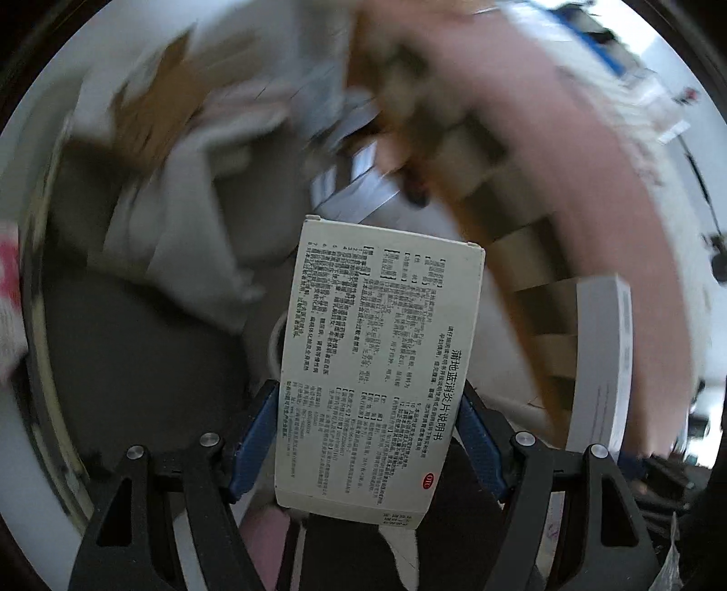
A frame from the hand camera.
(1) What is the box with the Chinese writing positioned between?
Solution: It is between the two dark jaws of the gripper.
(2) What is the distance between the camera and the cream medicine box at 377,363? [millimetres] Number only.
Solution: 107
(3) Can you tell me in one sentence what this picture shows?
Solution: A gripper with dark jaws holds a pale box covered in printed Chinese text above a blurry, cluttered background.
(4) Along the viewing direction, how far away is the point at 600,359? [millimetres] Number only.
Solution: 126
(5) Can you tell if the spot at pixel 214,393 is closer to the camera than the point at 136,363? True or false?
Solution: False
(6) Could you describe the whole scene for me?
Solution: A pale box printed with dense dark Chinese text and a small red mark is held between the two dark jaws of a gripper. Behind it, out of focus, are a dark container-like area on the left and a pinkish surface with a checkered edge on the right. Various blurry objects are scattered around, and the corners of the view are dark.
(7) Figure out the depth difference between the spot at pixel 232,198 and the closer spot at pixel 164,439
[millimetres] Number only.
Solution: 129
